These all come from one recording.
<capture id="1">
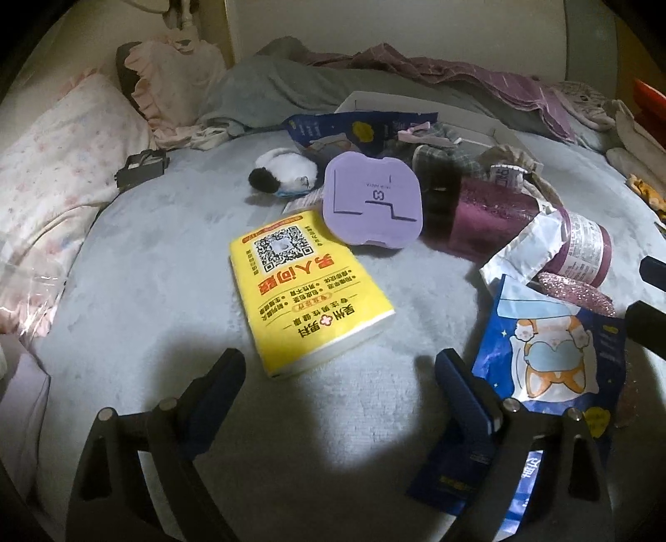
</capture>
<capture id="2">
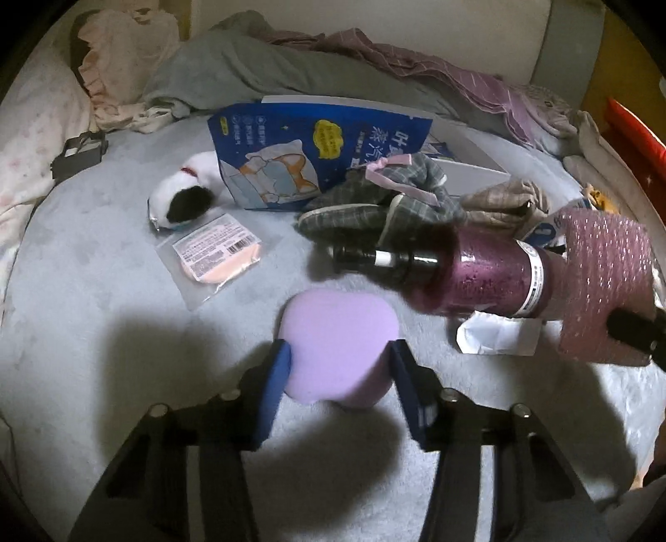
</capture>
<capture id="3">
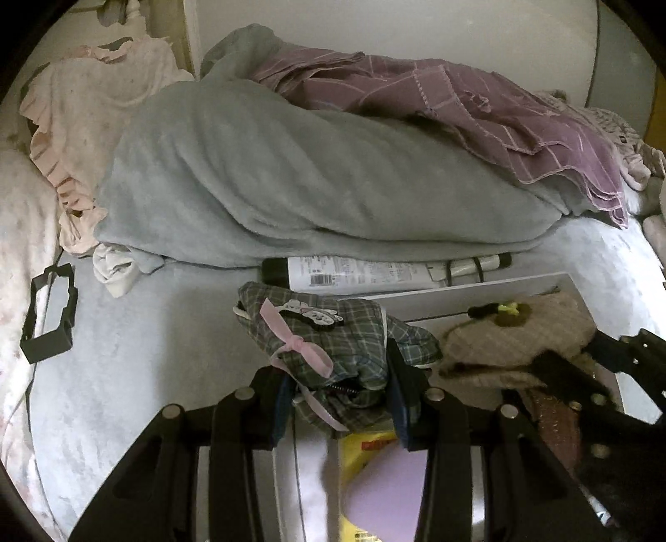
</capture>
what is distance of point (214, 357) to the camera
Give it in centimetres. 17.6cm
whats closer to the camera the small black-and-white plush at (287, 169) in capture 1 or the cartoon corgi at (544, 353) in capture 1 The cartoon corgi
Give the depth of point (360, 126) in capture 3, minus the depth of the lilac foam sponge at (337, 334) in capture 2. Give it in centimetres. 6.2cm
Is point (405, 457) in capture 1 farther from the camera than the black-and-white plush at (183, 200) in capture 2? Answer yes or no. No
